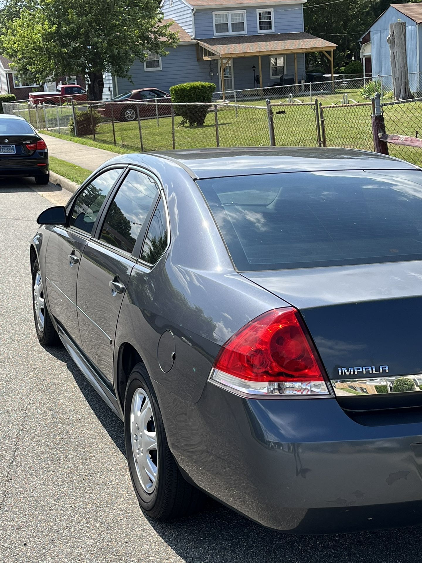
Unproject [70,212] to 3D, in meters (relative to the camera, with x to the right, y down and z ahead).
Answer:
(-0.97, -0.47, 4.82)

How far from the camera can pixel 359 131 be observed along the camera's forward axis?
16719mm

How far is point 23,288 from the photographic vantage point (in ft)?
24.5

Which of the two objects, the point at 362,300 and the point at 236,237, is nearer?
the point at 362,300

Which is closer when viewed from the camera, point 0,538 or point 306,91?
point 0,538

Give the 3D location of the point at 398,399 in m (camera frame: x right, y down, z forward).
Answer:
(0.63, 0.40, 2.36)

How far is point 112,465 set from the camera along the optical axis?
369 centimetres

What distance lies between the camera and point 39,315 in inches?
223

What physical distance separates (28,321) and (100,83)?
31.9 meters

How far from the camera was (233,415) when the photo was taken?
7.89 ft

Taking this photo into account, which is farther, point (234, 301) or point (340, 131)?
point (340, 131)

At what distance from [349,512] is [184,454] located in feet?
2.30

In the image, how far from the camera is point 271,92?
42062 millimetres

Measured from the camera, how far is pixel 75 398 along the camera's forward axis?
4.64 meters

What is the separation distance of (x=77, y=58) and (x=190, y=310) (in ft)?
112

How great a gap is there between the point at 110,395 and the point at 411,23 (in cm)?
3710

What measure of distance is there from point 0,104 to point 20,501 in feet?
158

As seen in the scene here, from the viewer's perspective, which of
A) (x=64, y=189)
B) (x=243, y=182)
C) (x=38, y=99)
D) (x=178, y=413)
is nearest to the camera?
(x=178, y=413)

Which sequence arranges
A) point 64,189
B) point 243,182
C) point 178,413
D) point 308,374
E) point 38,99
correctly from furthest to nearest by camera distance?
point 38,99 > point 64,189 > point 243,182 > point 178,413 > point 308,374

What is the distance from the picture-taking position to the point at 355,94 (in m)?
37.2

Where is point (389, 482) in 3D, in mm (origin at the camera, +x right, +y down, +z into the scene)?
(583, 656, 2291)

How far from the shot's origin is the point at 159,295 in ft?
9.72

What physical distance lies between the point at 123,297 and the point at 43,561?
120 cm
